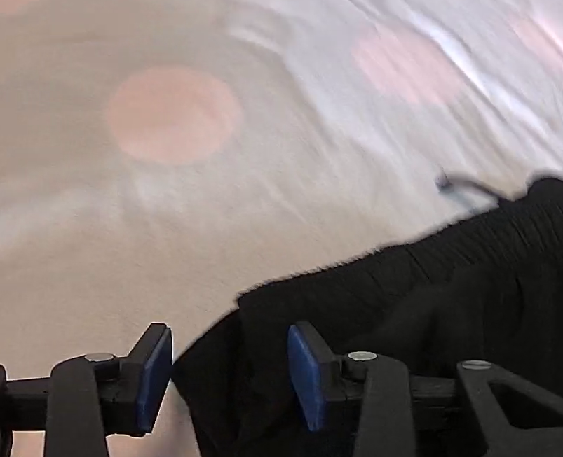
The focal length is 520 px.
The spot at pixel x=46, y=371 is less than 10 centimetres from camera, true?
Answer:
nope
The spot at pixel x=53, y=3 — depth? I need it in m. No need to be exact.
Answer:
Looks like 0.33 metres.
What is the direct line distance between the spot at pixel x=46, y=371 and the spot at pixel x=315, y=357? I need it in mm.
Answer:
~135 millimetres
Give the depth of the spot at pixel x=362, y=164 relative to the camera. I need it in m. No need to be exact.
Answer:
Roughly 0.27 metres from the viewpoint.
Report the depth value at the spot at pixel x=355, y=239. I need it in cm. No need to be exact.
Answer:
Around 25 centimetres.
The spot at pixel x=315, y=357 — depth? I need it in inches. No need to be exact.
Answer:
I'd estimate 5 inches.
